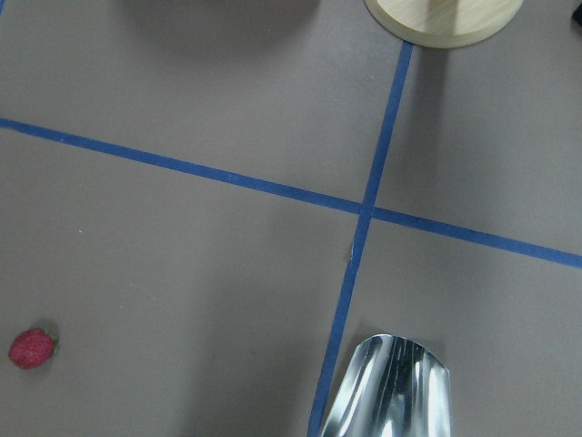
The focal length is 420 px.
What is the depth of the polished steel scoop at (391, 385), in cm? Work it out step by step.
Actual span: about 8.1 cm
Opposite edges: (341, 385), (448, 385)
Span in pixels = 448 - 341 = 107 px
Distance from the camera = focal length * actual span / span in pixels = 420 * 8.1 / 107 = 31.8 cm
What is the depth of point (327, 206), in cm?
35.8
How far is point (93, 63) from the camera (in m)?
0.399
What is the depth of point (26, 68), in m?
0.405
